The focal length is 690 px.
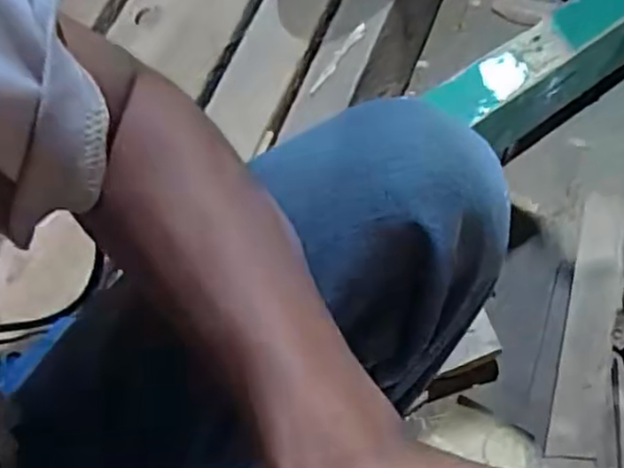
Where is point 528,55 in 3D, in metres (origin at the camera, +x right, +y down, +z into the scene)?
(0.215, -0.176, 0.656)

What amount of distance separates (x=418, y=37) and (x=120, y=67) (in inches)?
27.10

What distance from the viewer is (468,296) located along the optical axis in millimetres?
326

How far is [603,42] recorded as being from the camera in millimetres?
667

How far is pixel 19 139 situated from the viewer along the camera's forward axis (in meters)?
0.235

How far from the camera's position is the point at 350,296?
306 mm

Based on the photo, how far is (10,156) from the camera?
0.236 m

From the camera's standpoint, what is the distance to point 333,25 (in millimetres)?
792

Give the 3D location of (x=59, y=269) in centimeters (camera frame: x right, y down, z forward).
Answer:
(-24.8, 3.8, 77.5)

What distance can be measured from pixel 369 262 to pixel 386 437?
89 mm

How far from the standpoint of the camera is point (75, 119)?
0.788ft

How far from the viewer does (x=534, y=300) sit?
73.2 cm

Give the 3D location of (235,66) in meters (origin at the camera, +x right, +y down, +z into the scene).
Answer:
(-0.077, -0.187, 0.810)

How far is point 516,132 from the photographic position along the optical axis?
0.725m
